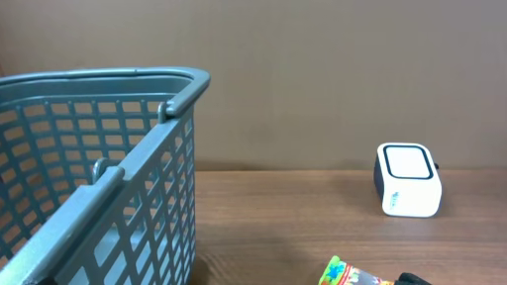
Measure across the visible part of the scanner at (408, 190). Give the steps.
True size ≈ 13.7 cm
Edge pixels: (408, 143), (408, 217)
Size in the image = 217 - 143 = 74 px
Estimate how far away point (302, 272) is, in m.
0.459
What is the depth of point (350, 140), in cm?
67.4
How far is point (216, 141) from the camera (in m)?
0.704
